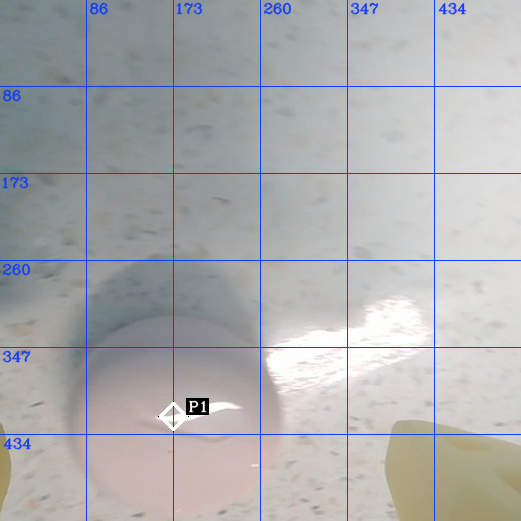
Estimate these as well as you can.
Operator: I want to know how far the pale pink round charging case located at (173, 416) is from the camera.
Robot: 10.6cm
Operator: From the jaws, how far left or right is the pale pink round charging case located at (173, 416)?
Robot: left: 0.5cm
